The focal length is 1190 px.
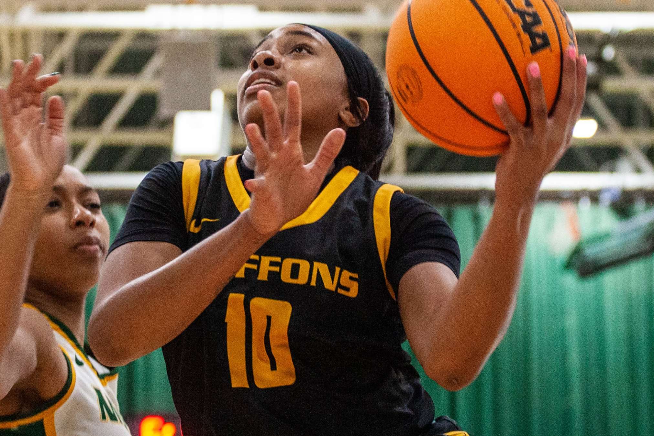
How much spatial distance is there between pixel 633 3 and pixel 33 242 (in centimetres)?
556

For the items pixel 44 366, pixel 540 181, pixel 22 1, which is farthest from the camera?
pixel 22 1

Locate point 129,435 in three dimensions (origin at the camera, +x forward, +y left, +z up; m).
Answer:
(2.34, 0.39, -0.43)

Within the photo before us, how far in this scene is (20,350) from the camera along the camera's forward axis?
209cm

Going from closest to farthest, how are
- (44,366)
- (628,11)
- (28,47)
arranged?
(44,366) < (628,11) < (28,47)

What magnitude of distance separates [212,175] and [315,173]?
57cm

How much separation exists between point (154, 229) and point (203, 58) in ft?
16.2

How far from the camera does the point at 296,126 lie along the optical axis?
72.7 inches

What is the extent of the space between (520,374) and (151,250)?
933 cm

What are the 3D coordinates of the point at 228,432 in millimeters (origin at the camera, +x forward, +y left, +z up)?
(2124, 178, -388)

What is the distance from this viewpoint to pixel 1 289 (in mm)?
1830

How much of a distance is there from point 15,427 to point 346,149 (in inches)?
33.9

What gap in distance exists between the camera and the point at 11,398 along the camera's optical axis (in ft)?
7.26

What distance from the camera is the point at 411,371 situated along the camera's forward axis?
226 centimetres

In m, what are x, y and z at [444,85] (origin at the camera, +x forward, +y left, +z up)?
(2.09, -0.20, 0.23)

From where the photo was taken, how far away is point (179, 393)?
7.31ft

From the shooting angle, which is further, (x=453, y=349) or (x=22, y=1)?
(x=22, y=1)

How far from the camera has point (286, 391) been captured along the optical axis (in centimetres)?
209

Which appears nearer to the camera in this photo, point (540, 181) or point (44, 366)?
point (540, 181)

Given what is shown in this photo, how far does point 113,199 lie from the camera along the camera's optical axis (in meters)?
11.5

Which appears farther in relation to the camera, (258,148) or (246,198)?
(246,198)

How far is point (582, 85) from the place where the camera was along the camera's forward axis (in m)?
1.86

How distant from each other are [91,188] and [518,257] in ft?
3.72
